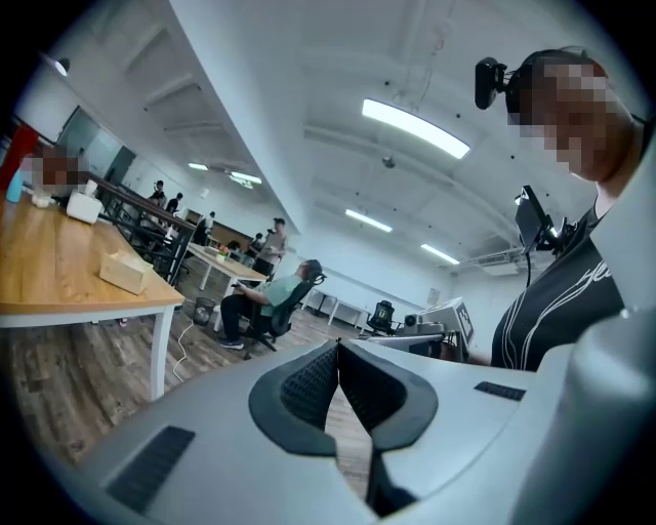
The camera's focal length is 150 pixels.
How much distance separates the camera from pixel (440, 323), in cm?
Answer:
approx. 17.9 centimeters
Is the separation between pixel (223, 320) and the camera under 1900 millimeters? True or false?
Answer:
true
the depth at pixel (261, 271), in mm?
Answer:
approx. 3042 millimeters
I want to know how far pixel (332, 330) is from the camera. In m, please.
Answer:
approx. 3.628 meters
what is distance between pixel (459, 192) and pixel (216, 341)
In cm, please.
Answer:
approx. 443.9 centimeters
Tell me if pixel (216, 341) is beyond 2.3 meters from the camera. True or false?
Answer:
false
